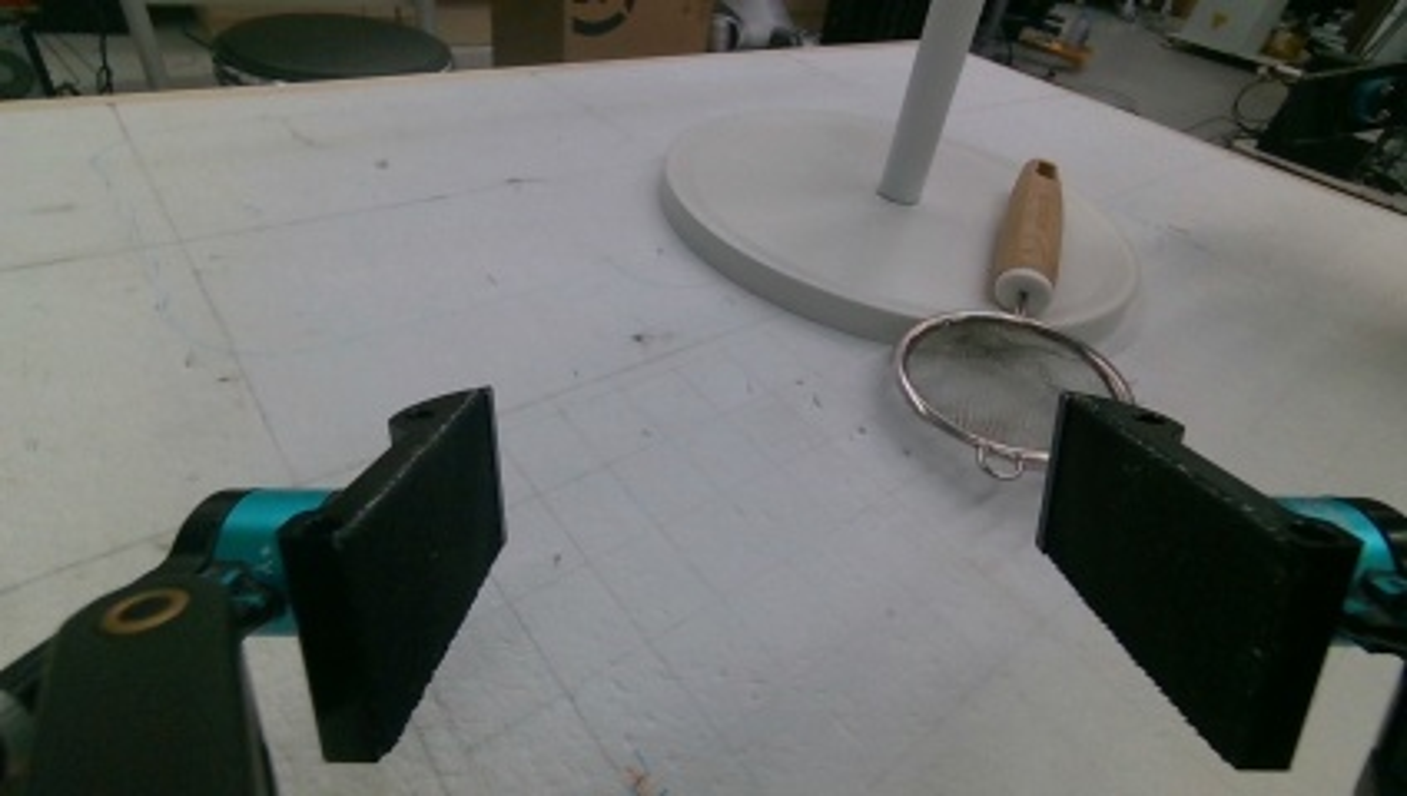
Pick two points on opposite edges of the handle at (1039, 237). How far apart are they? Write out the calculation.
Real size ≈ 2.2 cm
Opposite edges: (1001, 232), (1060, 240)
Size in the image = √((1060 − 1001)² + (240 − 232)²) = 60 px
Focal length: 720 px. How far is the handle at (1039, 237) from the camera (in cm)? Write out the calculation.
Depth = focal length × real size / size in the image = 720 × 2.2 / 60 = 26.4 cm
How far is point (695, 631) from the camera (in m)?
0.151
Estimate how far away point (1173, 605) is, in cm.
7.7
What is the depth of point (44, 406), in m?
0.173
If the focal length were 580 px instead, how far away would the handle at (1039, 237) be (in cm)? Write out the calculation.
Depth = focal length × real size / size in the image = 580 × 2.2 / 60 = 21.3 cm
